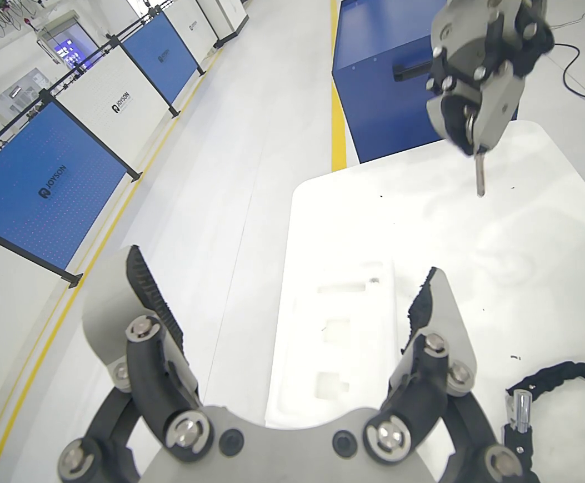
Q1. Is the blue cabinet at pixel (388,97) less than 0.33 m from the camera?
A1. No.

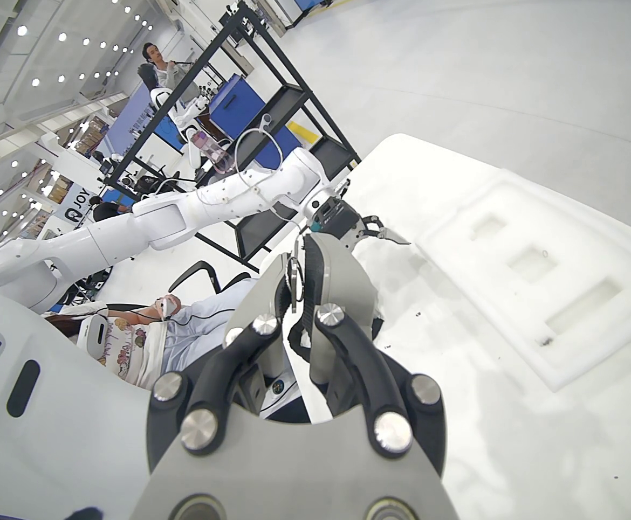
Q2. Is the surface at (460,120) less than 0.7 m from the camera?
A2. No.

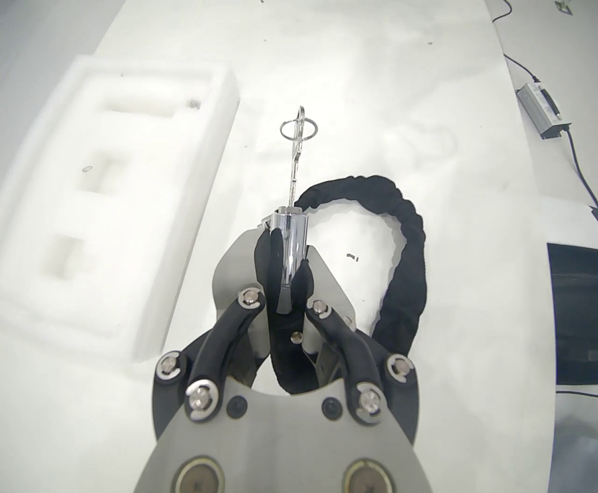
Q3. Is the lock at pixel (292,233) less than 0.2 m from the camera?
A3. Yes.

